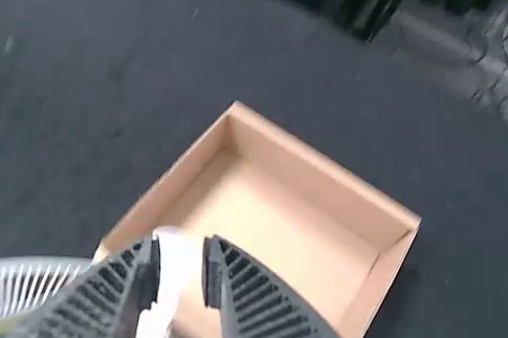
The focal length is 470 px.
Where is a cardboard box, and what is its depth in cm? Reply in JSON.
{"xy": [248, 184], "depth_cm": 36.1}
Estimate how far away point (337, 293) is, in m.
0.327
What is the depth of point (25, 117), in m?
0.378
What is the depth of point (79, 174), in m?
0.358
